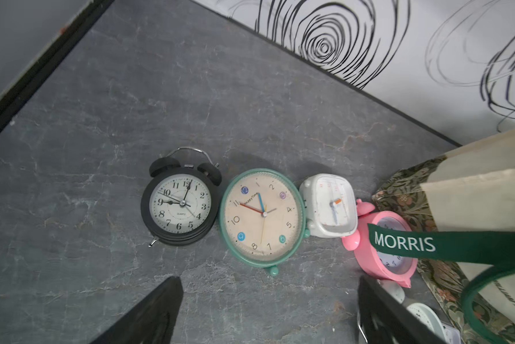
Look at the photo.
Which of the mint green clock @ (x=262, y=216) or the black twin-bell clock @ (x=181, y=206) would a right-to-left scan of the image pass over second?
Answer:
the black twin-bell clock
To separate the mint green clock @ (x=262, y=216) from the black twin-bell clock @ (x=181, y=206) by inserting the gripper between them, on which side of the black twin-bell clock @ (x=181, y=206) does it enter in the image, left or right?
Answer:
right
